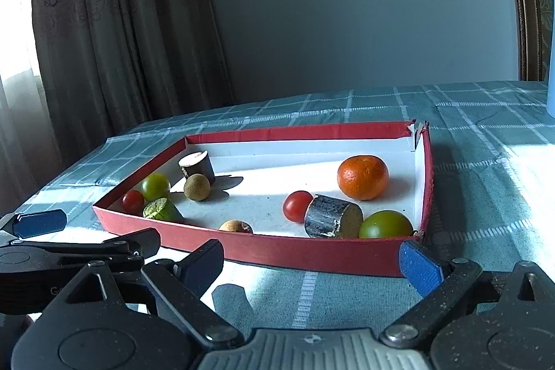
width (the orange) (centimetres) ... 4.5
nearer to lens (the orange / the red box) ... orange
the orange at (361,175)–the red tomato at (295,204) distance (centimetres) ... 6.0
